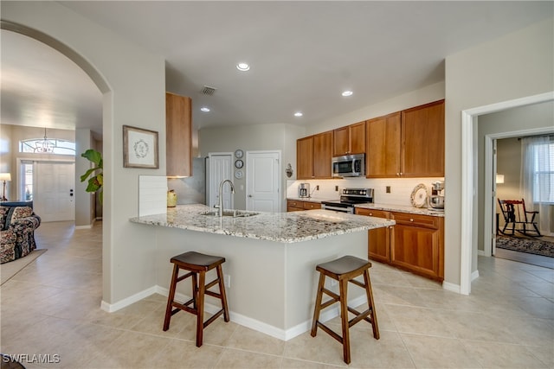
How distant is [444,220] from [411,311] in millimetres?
1197

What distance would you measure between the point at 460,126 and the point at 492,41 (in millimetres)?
859

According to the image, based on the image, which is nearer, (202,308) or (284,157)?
(202,308)

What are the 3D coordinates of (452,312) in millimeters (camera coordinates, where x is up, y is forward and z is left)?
(-1233, 2307, -1687)

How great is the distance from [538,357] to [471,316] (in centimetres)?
52

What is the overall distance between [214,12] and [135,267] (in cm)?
254

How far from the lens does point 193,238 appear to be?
2379mm

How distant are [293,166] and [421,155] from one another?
9.92 ft

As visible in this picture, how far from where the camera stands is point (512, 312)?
7.54 feet

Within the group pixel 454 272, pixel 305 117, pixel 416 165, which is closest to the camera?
pixel 454 272

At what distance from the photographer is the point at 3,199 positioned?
20.8ft

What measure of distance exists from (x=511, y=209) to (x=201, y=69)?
7.29 meters

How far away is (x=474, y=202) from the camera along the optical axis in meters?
3.21

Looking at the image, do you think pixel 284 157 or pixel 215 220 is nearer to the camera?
pixel 215 220

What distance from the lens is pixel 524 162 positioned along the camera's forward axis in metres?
5.85

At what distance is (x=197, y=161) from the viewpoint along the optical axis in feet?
23.1

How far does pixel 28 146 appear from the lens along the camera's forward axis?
7.26m

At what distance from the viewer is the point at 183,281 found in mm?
2484

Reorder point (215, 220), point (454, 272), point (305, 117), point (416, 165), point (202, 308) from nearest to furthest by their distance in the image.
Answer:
point (202, 308) → point (215, 220) → point (454, 272) → point (416, 165) → point (305, 117)

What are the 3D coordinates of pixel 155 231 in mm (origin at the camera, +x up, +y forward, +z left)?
(-521, 2672, 1356)

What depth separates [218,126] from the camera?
6133 mm

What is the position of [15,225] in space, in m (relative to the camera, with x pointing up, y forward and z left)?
(-0.68, 3.95, 4.32)

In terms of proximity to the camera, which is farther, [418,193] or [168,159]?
[418,193]
